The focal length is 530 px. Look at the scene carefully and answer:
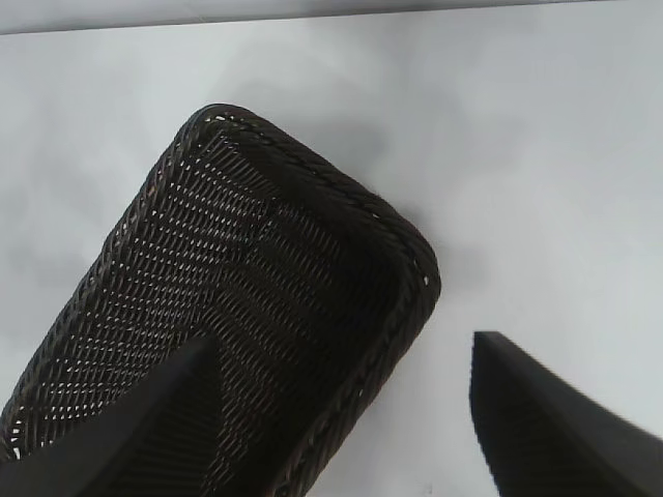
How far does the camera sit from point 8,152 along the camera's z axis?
0.560 metres

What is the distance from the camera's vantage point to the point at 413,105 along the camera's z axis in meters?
0.388

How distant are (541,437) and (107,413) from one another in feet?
0.229

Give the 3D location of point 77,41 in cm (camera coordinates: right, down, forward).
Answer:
(-26.9, -20.4, 55.9)

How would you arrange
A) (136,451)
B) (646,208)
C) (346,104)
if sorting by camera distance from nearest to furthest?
(136,451) → (646,208) → (346,104)

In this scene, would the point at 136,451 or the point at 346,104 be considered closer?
the point at 136,451

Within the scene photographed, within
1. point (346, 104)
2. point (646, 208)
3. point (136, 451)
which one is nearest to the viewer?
point (136, 451)

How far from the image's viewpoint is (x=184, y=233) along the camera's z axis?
35.4cm

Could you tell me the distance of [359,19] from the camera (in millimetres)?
425

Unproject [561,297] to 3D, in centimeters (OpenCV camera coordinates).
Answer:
(13.5, 3.6, 31.8)

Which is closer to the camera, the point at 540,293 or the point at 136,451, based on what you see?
the point at 136,451

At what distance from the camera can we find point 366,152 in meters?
0.394

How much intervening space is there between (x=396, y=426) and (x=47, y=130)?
451 mm

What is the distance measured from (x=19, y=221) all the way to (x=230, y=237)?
10.93 inches

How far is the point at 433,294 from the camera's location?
10.10 inches

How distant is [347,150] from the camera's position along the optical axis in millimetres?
401

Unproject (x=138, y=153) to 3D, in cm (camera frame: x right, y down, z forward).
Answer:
(-17.9, -7.6, 48.7)

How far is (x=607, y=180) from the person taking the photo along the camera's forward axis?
0.324 m

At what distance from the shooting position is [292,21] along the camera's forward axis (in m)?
0.449

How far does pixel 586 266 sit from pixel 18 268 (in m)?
0.494

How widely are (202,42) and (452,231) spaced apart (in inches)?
11.61

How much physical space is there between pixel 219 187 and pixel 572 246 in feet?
0.745
